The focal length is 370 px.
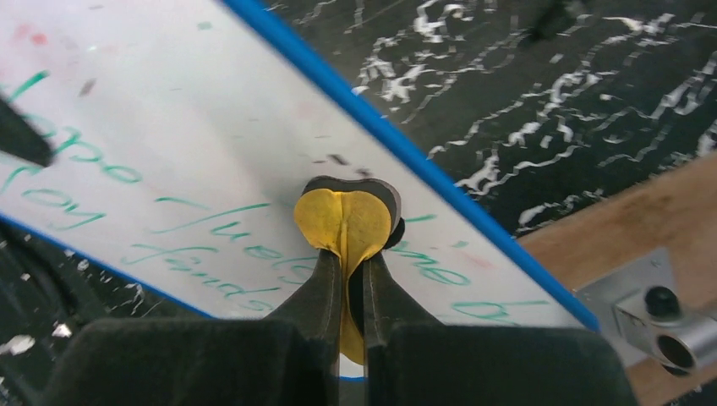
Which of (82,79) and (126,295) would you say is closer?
(82,79)

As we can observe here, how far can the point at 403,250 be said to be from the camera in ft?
0.528

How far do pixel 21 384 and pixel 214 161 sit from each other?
0.283 m

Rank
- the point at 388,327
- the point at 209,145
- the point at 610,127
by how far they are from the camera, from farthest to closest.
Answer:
the point at 610,127 > the point at 209,145 > the point at 388,327

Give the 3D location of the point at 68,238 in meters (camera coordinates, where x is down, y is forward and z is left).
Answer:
(0.018, 0.207, 0.167)

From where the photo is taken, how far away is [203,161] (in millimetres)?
141

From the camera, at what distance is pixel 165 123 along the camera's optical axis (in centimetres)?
13.0

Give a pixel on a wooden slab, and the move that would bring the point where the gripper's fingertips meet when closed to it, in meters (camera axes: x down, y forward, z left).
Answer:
[659,212], offset (-0.012, 0.183, -0.284)

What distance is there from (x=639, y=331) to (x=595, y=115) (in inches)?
7.80

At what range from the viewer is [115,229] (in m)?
0.190

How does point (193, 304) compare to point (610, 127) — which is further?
point (610, 127)

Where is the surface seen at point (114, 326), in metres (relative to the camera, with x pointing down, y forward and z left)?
(0.011, 0.034, 0.023)

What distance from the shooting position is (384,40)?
0.281 metres

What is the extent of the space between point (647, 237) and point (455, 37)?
253 millimetres

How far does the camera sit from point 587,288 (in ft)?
1.074

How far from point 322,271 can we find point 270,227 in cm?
6.2

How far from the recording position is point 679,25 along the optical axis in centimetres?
32.2

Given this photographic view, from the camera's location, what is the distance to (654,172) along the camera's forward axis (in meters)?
0.340
